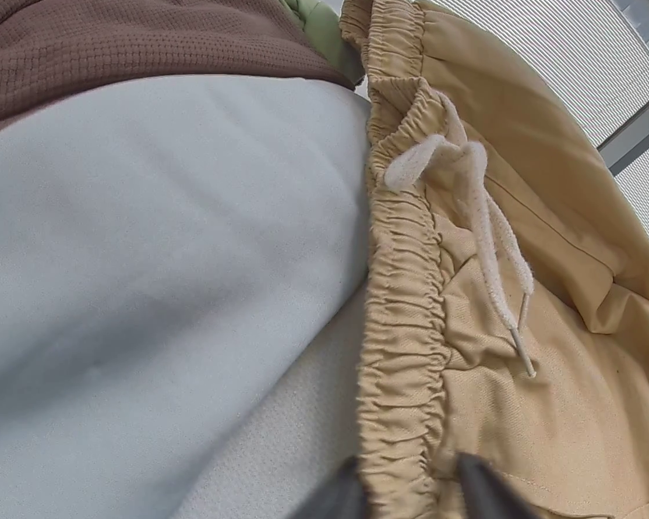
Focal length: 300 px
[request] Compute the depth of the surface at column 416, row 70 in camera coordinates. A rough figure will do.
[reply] ~14 cm
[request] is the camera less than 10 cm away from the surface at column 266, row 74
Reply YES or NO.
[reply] NO
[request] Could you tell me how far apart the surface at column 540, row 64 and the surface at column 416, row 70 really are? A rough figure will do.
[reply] ~122 cm
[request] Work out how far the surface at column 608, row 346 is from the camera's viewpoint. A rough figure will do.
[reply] ~16 cm
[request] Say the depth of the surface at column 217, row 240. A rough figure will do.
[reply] ~8 cm
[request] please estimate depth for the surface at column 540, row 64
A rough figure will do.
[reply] ~86 cm
